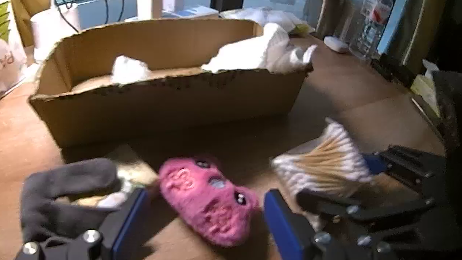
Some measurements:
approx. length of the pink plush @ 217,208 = 7.4cm.
